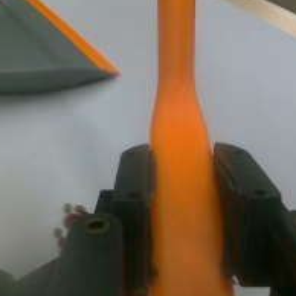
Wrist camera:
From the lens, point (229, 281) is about 7.8 cm away.
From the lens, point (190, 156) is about 8.9 cm away.
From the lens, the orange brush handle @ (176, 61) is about 9.8 cm away.
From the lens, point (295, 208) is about 19.7 cm away.
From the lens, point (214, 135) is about 23.7 cm away.
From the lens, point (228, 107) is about 25.9 cm away.
